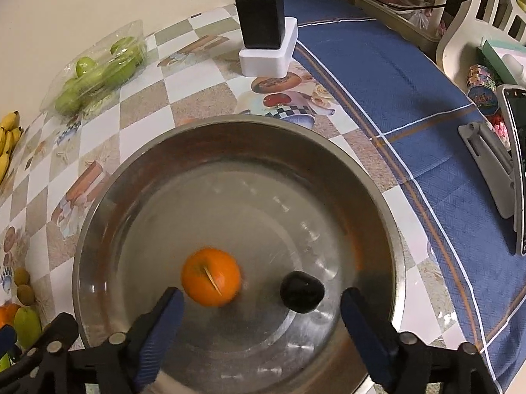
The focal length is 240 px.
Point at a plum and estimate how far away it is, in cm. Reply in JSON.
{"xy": [302, 292], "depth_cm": 13.3}
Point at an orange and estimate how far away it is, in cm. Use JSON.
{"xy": [210, 277], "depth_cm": 13.5}
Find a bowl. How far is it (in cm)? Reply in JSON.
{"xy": [114, 209], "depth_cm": 17.0}
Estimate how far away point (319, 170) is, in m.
0.160
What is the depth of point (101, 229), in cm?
16.4
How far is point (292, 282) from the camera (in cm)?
13.7
